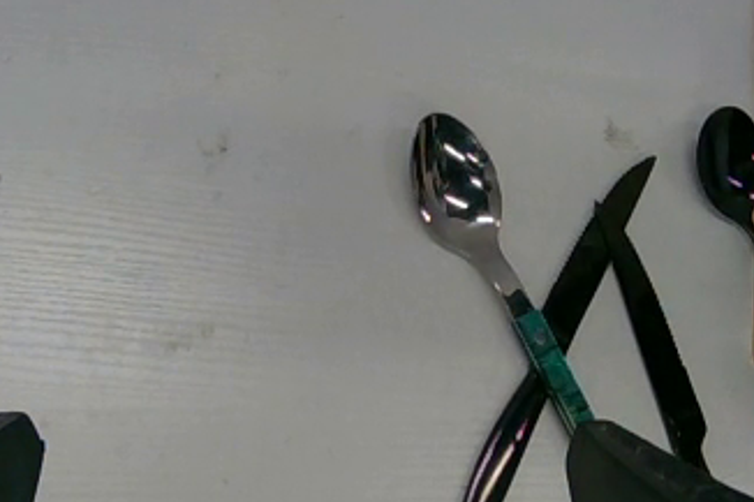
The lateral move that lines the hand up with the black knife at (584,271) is 4.7 inches to the right.
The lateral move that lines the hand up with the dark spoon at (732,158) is 7.5 inches to the right.
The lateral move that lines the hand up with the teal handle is 3.5 inches to the right.
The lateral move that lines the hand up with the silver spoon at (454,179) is 2.2 inches to the right.
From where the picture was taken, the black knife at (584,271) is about 16.4 inches away.
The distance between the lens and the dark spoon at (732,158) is 16.8 inches.
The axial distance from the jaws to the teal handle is 6.7 inches.
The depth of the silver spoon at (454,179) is 15.4 inches.
